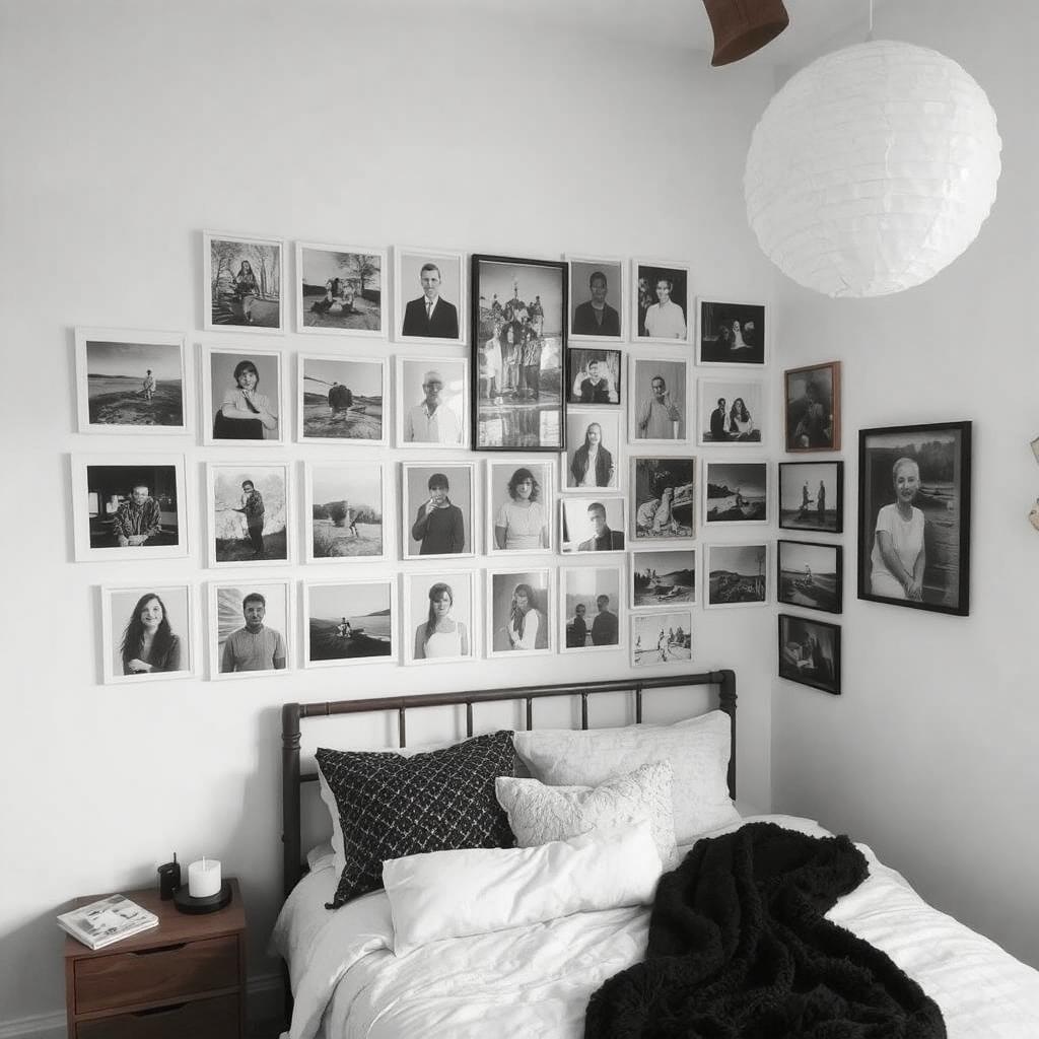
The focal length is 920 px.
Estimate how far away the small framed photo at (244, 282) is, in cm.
259.2
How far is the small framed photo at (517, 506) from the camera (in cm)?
291.8
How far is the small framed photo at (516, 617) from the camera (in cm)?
294.1
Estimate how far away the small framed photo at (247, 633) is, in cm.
264.1
